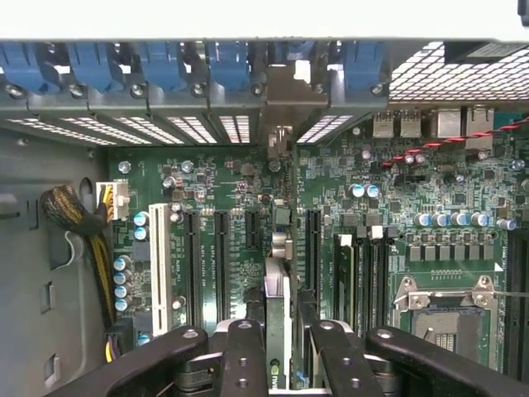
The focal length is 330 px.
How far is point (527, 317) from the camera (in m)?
0.23
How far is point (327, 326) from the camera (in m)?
0.11
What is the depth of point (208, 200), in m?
0.22
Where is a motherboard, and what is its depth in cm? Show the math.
Location: (401, 244)
Edges: (113, 234), (507, 249)
Span in the image = sqrt((507 - 113)^2 + (249 - 234)^2) = 394 px
Real span: about 27.7 cm
Distance = focal length * real span / span in the image = 330 * 27.7 / 394 = 23.2 cm
